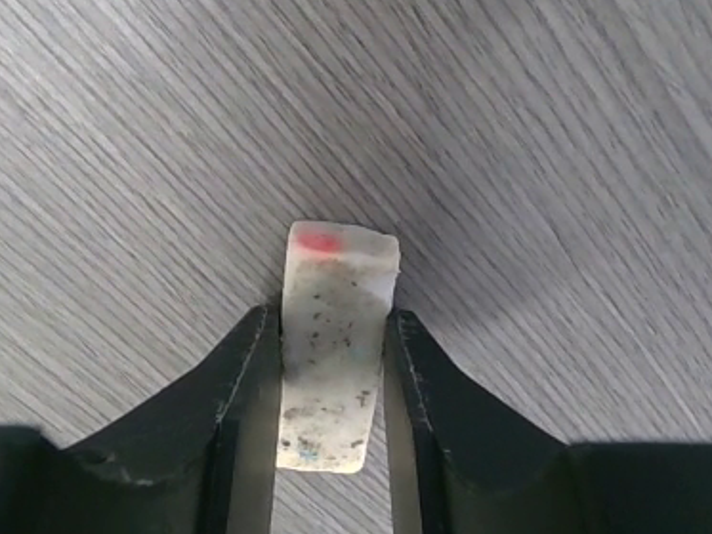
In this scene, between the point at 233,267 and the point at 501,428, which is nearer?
the point at 501,428

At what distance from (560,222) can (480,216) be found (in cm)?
1.6

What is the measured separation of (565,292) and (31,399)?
0.381ft

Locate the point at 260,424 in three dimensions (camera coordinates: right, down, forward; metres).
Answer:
(-0.014, 0.023, 0.112)

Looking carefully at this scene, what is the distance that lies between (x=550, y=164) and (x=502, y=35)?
0.026 meters

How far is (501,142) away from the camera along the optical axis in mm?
133

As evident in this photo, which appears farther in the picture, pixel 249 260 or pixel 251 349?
pixel 249 260

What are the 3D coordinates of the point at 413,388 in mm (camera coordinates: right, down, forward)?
(8, 16, 102)

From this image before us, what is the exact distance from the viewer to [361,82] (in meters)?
0.127

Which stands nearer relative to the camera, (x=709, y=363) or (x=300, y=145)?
(x=300, y=145)

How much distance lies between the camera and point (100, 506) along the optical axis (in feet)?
0.150

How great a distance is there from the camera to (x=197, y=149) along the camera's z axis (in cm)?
13.3

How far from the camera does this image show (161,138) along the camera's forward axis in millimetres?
131

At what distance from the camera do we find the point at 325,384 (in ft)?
0.484

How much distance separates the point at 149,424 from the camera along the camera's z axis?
8.7cm

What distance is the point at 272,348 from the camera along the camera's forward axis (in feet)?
0.425

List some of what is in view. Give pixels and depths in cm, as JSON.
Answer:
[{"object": "speckled white eraser", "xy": [335, 349], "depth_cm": 14.3}]

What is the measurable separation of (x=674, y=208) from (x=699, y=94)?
0.023m
